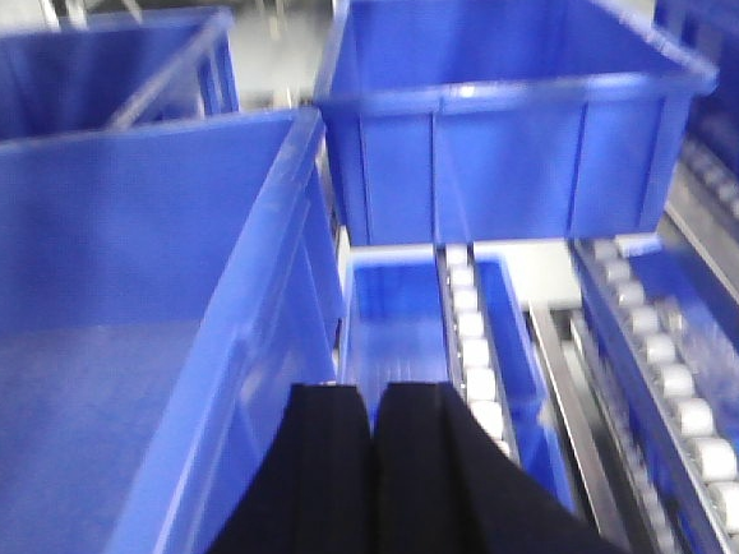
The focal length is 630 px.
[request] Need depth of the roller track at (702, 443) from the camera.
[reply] Roughly 42.2 cm.
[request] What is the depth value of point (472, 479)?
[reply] Roughly 8.9 cm.
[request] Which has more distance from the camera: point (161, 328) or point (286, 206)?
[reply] Point (161, 328).
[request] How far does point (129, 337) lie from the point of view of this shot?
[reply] Roughly 49.8 cm.
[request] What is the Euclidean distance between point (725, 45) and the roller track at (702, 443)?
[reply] Roughly 49.8 cm.
